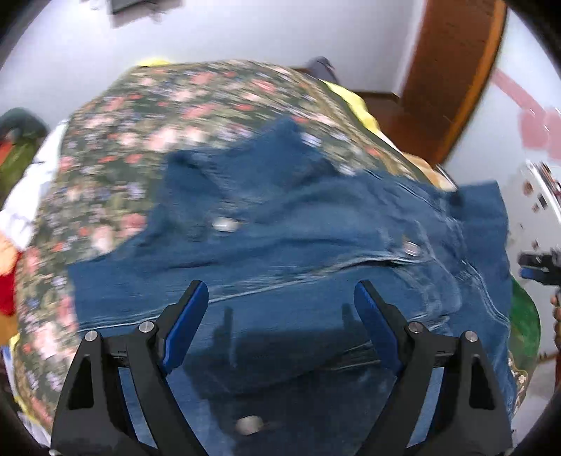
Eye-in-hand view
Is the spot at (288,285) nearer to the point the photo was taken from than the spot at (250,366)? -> nope
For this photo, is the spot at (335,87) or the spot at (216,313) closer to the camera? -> spot at (216,313)
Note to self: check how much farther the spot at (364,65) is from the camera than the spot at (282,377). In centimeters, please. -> 120.8
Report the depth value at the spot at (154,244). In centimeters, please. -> 22.5
